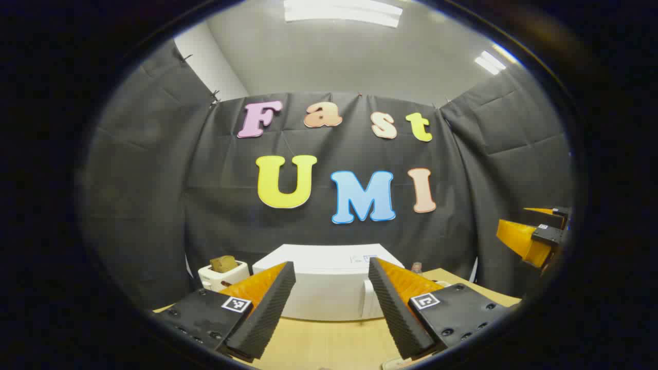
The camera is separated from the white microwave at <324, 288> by 378 mm.
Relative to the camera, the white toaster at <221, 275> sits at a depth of 423 mm.
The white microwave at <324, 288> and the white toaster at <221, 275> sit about 386 mm from each other.
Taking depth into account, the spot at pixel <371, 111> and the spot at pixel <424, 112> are 498 mm apart.
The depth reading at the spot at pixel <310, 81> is 1958 mm.
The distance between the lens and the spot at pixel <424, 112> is 1052 mm.
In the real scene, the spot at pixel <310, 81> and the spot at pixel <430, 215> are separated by 2453 mm, point to point.
